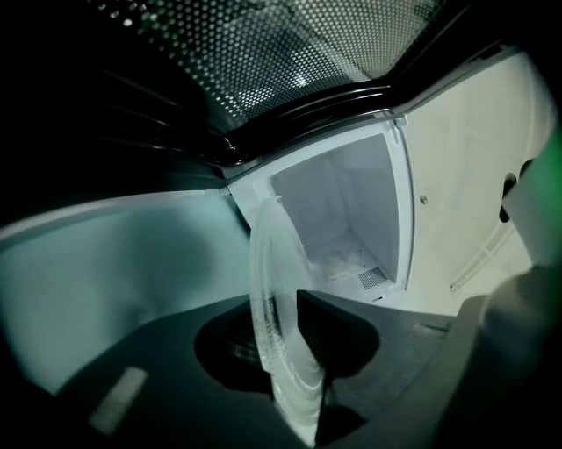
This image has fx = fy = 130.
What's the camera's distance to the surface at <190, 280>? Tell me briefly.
Depth: 88 millimeters.
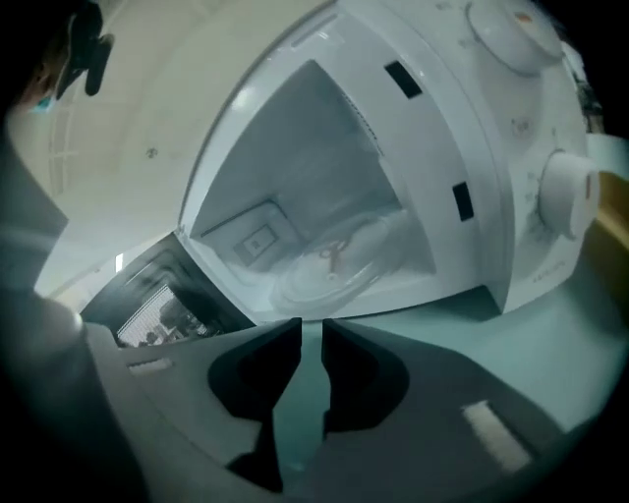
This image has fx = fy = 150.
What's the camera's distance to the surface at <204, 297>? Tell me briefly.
Depth: 207 millimeters.
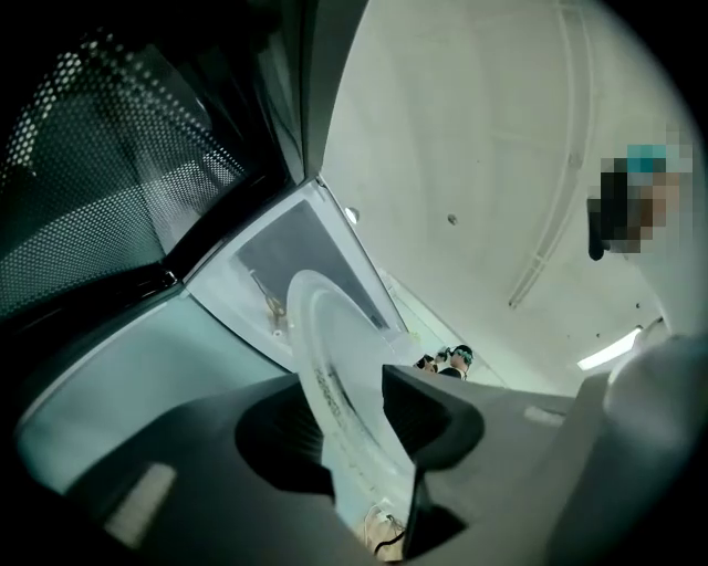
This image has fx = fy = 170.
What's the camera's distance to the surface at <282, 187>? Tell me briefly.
Depth: 132 millimeters.
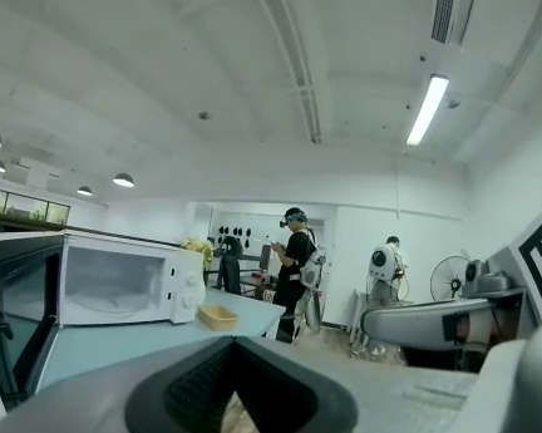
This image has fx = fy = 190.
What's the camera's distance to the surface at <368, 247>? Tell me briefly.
Depth: 3123 millimeters.
